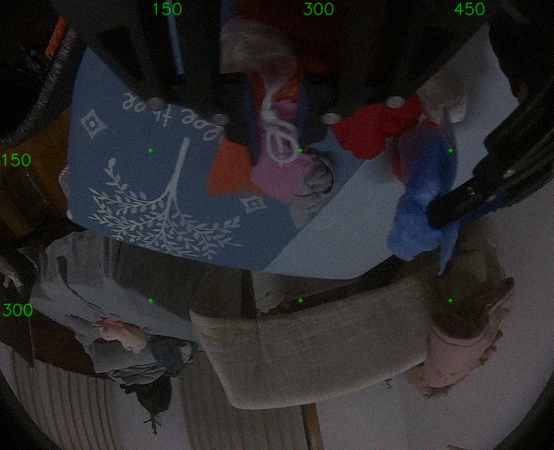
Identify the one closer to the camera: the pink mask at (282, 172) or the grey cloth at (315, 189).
the pink mask

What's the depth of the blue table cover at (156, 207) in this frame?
approx. 213 millimeters

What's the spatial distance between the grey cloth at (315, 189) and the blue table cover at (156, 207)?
approx. 173 millimeters

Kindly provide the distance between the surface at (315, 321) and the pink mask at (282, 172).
approx. 496 millimeters

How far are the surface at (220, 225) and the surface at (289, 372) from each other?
approx. 435 millimeters

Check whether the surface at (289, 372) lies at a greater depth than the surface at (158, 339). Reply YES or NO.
NO

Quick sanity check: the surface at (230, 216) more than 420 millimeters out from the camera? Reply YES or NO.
NO

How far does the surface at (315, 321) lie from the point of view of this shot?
approx. 505 millimeters

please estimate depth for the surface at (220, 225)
approx. 254 millimeters

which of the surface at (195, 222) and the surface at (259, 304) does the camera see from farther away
the surface at (259, 304)

